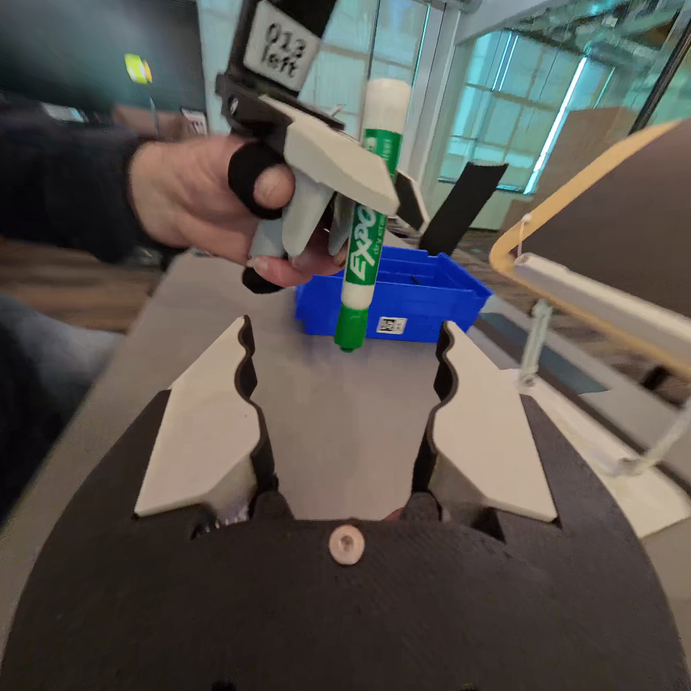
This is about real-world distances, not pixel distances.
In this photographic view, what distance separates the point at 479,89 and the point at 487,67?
0.256m

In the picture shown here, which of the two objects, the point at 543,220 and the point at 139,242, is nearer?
the point at 139,242

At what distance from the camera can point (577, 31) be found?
12.505 ft

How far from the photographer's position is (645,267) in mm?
243

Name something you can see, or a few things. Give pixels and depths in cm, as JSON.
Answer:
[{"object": "blue bin", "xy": [418, 299], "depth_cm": 42.9}]

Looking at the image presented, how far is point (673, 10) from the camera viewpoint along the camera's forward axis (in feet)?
10.308

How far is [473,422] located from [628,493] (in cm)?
34.8

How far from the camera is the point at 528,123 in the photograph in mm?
4987

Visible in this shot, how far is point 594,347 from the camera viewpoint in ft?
7.194

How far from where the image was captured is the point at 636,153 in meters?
0.313

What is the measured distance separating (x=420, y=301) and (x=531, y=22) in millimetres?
5648

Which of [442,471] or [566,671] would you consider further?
[442,471]

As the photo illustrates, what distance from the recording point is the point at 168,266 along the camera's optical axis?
85.79 inches

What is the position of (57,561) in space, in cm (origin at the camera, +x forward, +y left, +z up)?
(5.0, 5.0, -3.8)

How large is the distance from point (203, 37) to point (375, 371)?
209.92 inches

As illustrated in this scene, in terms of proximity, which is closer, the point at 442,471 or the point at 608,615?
the point at 608,615

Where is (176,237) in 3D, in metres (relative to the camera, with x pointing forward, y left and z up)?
(0.233, 0.136, 0.087)

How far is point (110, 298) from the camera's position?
5.890ft
